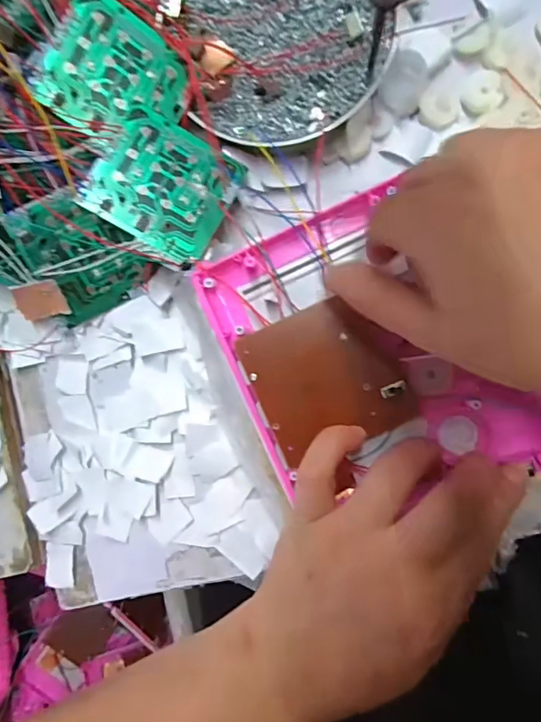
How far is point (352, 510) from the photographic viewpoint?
208 millimetres

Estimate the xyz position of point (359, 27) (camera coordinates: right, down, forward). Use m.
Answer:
(0.050, -0.188, 0.273)

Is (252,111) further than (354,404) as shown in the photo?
Yes

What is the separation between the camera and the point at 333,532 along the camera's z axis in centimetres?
20.8

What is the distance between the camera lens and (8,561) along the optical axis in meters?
0.302

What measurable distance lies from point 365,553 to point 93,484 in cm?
18.4

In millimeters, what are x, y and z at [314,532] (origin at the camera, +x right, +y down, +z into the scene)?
(20, 76, 212)

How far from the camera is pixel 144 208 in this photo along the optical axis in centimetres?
26.7

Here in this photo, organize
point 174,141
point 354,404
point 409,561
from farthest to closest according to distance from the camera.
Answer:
point 174,141
point 354,404
point 409,561

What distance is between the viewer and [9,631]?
0.624 metres

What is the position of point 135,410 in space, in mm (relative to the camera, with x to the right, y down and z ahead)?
(-84, 31, 301)

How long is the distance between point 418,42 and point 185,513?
313mm

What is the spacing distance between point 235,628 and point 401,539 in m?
0.089

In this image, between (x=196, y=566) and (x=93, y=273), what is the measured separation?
0.192 metres

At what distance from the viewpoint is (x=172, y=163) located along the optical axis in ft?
0.889

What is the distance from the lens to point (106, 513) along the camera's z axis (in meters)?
0.301

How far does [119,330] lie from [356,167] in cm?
17.7

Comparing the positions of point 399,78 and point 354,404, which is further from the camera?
point 399,78

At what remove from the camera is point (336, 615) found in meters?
0.198

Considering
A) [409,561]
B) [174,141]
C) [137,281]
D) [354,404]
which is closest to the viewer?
[409,561]

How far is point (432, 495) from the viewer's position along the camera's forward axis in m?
0.200

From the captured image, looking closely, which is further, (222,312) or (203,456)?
(203,456)

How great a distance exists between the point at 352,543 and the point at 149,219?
0.644 ft
